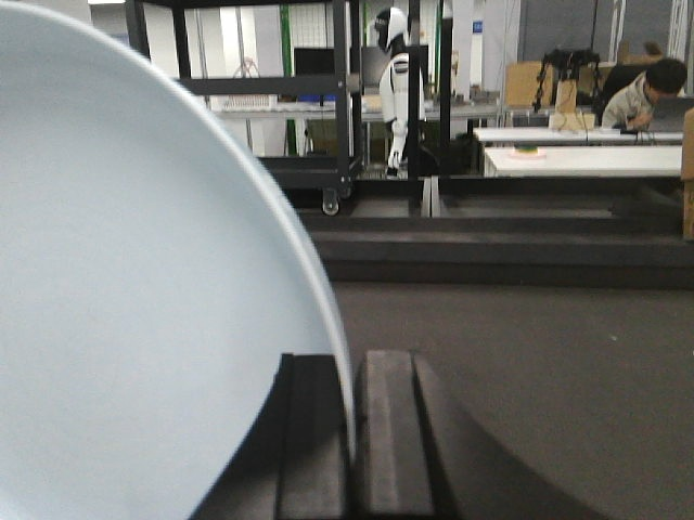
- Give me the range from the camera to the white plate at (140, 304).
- Estimated at 136 mm.
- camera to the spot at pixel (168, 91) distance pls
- About 114 mm.
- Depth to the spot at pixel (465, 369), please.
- That's 701 mm.
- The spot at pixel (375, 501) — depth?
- Depth: 72 mm.
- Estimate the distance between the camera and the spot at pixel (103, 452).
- The depth is 141 mm.
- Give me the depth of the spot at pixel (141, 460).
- The depth is 139 mm.
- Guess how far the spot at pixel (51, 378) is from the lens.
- It's roughly 142 mm from the lens.
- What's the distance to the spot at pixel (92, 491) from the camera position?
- Roughly 142 mm from the viewpoint.
